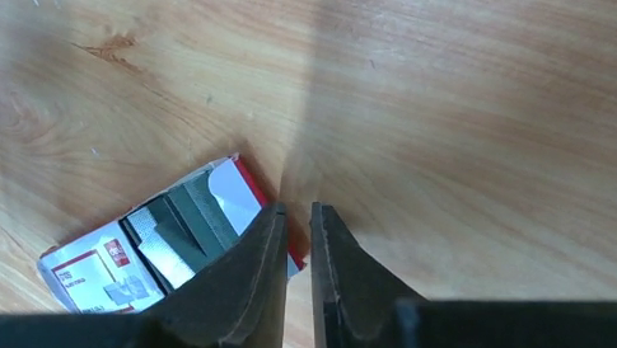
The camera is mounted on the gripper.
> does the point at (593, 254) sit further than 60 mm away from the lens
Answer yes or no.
yes
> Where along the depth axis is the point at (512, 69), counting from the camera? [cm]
11.1
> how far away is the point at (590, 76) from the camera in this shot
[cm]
10.4
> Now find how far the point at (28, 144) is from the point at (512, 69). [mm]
184
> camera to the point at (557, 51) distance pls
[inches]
4.1
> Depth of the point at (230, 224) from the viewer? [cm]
16.1
